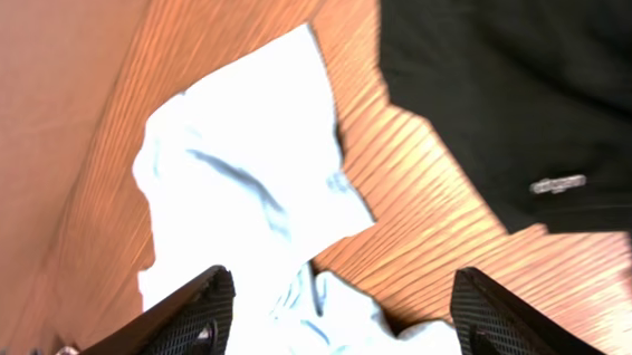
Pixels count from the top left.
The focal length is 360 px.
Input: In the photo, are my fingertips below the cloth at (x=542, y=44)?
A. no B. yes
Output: B. yes
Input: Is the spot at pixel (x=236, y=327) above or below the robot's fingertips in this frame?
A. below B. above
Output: A. below
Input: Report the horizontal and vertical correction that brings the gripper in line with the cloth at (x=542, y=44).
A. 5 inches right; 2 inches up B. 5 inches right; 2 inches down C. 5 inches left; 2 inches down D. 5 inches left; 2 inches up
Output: A. 5 inches right; 2 inches up
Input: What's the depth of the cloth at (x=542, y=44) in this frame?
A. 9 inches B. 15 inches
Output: A. 9 inches
